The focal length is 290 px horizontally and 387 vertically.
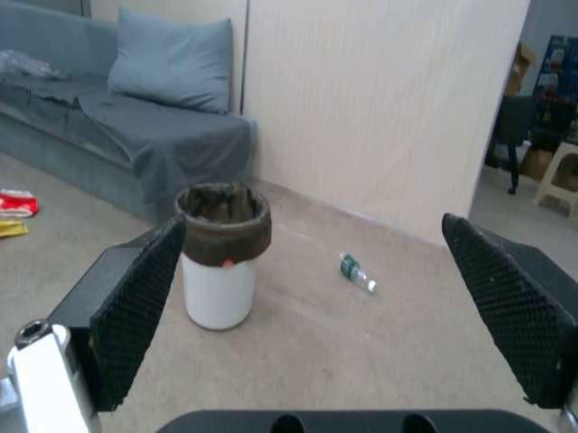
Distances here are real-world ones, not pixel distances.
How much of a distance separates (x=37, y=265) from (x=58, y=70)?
1.165 metres

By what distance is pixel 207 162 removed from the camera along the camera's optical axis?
53.26 inches

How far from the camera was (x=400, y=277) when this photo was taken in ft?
3.980

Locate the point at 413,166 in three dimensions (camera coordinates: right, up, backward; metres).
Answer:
(0.631, 0.194, -1.501)

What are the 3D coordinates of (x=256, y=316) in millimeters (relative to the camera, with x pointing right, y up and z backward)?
(-101, -222, -884)

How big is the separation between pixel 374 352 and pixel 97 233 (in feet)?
3.416

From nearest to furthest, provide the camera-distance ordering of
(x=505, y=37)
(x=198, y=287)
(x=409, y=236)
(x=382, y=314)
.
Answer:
(x=198, y=287)
(x=382, y=314)
(x=505, y=37)
(x=409, y=236)

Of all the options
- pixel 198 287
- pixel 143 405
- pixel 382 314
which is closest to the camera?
pixel 143 405

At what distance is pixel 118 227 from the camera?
1.176 meters

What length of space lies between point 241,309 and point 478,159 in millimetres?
1224

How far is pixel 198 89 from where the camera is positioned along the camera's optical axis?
163.4 centimetres

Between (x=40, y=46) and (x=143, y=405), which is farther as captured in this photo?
(x=40, y=46)

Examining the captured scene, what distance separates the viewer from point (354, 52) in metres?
1.483

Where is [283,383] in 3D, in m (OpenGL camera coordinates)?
(-0.014, -0.301, -0.711)

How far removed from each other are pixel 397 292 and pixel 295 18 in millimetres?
1166

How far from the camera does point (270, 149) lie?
181.6 cm

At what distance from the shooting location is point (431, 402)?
740mm

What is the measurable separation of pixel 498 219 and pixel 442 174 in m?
0.893

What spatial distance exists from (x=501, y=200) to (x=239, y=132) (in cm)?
226.0

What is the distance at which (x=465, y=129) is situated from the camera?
4.472ft

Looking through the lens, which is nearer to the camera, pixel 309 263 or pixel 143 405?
pixel 143 405

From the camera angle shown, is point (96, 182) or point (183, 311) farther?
point (96, 182)

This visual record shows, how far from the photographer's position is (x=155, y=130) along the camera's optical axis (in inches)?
46.03
